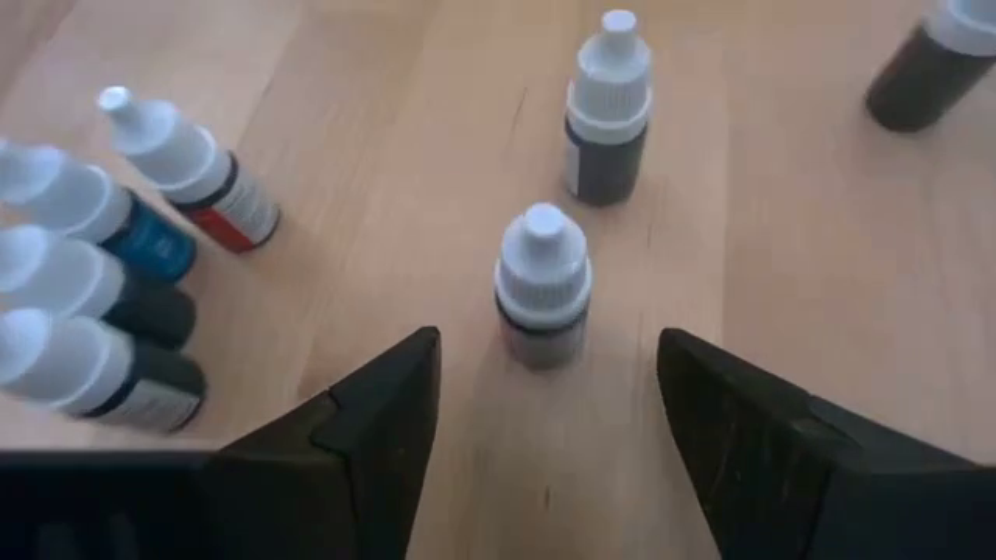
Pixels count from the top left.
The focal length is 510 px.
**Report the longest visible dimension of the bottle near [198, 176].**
1.8 in

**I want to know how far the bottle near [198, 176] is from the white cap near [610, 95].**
3.5 in

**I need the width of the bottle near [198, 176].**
0.6 in

